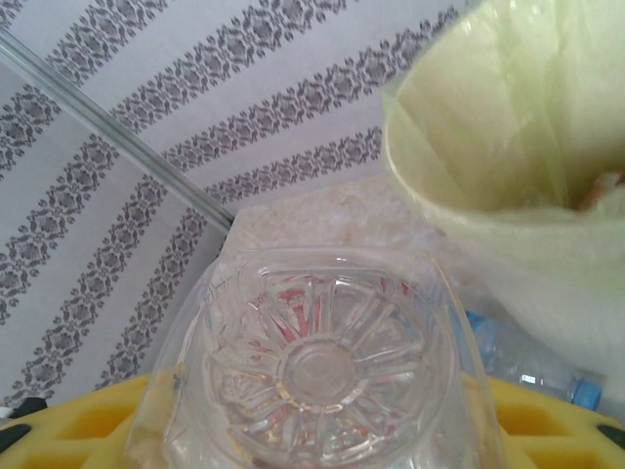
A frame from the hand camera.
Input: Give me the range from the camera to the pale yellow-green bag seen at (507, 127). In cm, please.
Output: approx. 39.8 cm
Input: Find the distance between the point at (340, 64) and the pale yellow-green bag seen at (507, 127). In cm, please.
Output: approx. 29.0 cm
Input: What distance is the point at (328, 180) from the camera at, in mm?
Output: approx. 820 mm
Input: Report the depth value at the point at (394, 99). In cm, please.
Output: approx. 32.6 cm
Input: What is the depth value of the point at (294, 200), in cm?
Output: approx. 88.7 cm
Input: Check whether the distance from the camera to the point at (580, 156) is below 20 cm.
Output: no
